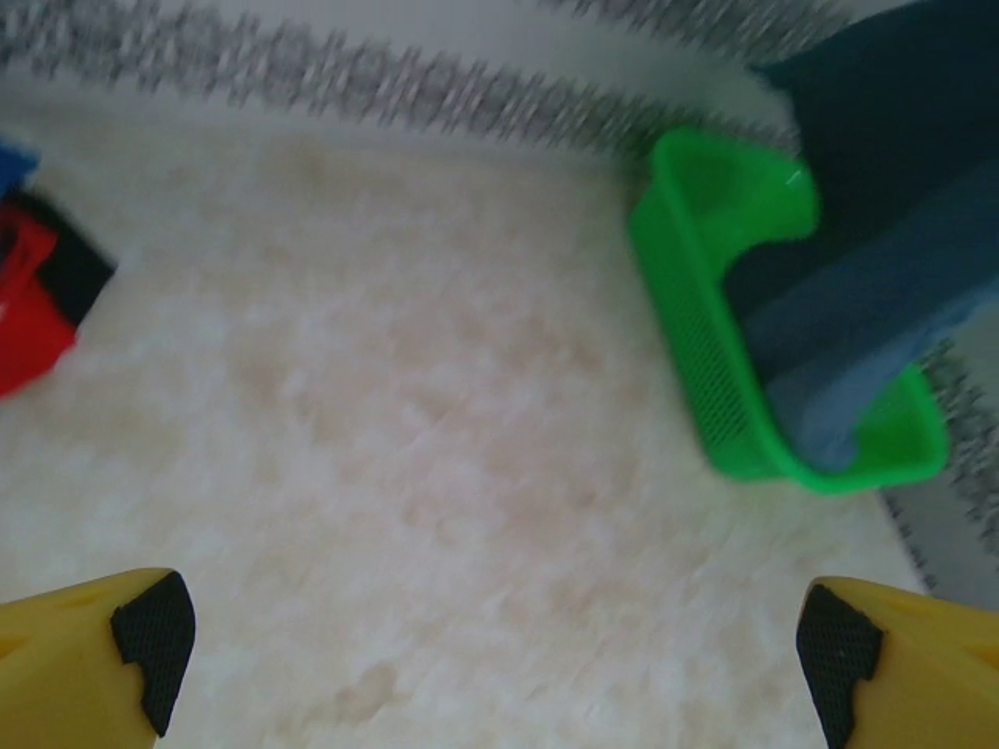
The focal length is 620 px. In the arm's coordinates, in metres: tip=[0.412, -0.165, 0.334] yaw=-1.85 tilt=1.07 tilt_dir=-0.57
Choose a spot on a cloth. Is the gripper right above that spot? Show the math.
Cloth: at (837, 308)
Where the gripper would land: (222, 704)
Error right in the image ≈ 0.342 m
Error up in the image ≈ 0.260 m
Image right, in the arm's axes = (cos(yaw), sin(yaw)) = (cos(-1.85), sin(-1.85)) = (-0.276, -0.961)
Image up, in the arm's axes = (-sin(yaw), cos(yaw)) = (0.961, -0.276)
Move = error right × image right + error up × image up = 0.342 × (-0.276, -0.961) + 0.260 × (0.961, -0.276) = (0.155, -0.400) m
Goal = tip + move = (0.412, -0.165) + (0.155, -0.400) = (0.567, -0.565) m
Distance to move = √(0.155² + (-0.400)²) = 0.429 m
Lined up (within 0.02 m)? 0.429 ≥ 0.02, so no
